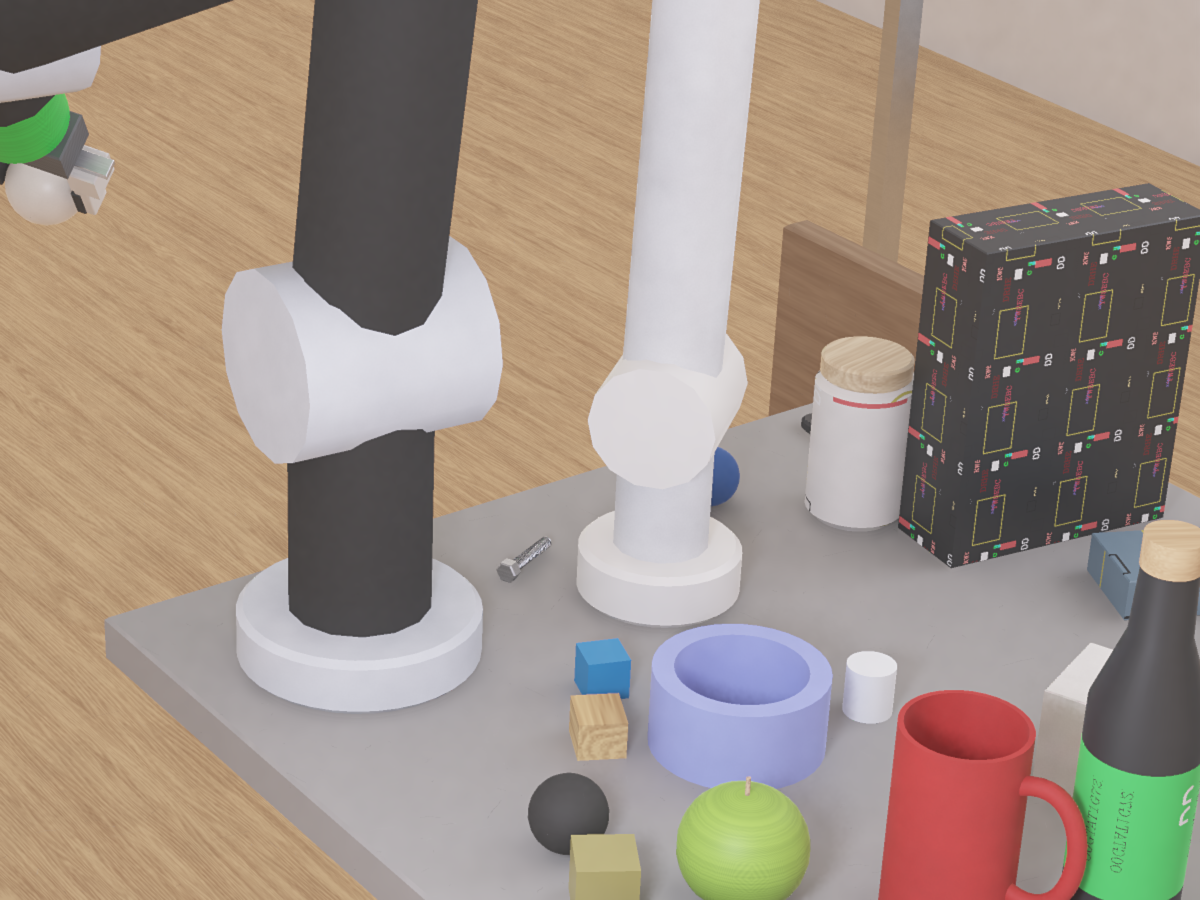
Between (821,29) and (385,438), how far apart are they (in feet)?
14.334

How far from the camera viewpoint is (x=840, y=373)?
1719 millimetres

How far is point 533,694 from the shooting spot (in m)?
1.567

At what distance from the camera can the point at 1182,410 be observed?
13.431 ft

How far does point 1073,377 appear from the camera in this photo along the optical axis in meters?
1.707

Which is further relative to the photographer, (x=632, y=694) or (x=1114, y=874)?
(x=632, y=694)

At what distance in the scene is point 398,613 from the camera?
1550 mm

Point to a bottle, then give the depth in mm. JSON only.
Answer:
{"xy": [1145, 732], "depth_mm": 1295}

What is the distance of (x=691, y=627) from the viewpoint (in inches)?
64.73

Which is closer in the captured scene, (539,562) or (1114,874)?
(1114,874)

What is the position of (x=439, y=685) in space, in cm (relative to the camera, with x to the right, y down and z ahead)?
(-9.2, 13.4, 155.0)

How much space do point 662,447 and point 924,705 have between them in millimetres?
291

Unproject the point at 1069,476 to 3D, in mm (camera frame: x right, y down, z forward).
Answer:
(301, 17, 1742)

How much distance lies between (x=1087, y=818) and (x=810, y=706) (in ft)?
0.644

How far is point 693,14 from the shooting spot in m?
1.489

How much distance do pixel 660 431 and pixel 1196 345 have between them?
288.1 cm

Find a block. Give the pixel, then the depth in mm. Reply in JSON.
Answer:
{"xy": [604, 867], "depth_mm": 1359}

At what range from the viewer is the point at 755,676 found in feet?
5.095

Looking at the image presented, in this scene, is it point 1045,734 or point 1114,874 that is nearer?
point 1114,874
